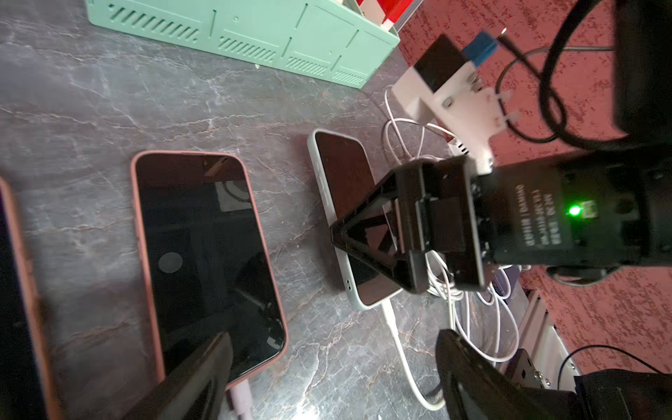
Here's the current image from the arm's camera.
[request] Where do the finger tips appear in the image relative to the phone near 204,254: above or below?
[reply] Below
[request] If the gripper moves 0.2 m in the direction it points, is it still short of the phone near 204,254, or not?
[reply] No
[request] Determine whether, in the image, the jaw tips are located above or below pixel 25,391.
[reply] Above
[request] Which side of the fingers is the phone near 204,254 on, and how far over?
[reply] Left 0.087 m
